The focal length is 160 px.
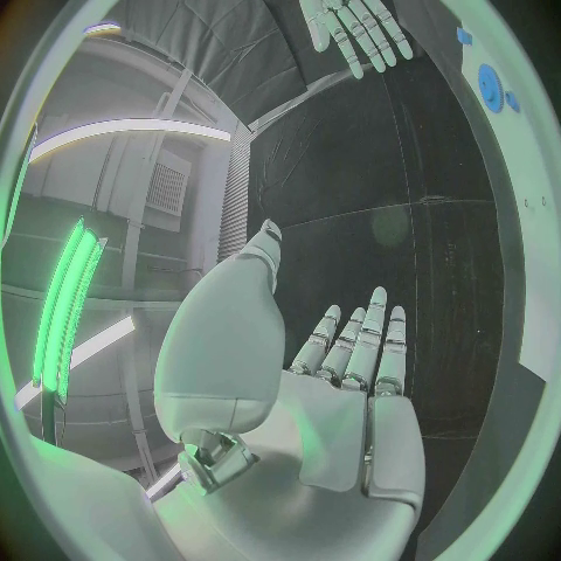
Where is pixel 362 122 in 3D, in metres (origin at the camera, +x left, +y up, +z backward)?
(-0.391, 0.637, -0.583)

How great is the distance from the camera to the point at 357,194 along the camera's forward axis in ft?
1.999

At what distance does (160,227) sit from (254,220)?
1.142 meters

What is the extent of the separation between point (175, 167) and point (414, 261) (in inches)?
84.15

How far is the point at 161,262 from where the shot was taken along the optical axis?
1.317 m

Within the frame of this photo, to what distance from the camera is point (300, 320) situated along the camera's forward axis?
759 mm

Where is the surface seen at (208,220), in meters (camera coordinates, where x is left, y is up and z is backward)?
(0.784, 0.514, -1.497)

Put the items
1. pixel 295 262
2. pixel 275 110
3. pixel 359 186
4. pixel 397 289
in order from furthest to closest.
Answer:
pixel 275 110 > pixel 295 262 > pixel 359 186 > pixel 397 289

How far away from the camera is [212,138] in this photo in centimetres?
152.2

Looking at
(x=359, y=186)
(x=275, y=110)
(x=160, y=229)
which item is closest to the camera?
(x=359, y=186)

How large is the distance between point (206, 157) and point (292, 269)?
1.681 meters

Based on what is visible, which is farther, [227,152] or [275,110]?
[227,152]

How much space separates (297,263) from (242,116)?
111.2cm

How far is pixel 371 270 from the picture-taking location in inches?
22.14

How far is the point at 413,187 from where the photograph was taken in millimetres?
453

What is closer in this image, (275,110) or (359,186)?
(359,186)

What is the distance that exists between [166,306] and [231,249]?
0.868 m

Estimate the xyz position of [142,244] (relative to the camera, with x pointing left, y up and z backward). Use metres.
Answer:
(1.384, 0.290, -1.167)

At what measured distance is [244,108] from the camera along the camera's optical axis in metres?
0.944

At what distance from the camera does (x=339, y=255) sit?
25.63 inches

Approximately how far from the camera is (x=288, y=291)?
825 mm

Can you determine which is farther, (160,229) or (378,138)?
(160,229)

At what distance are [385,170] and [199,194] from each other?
178.1cm
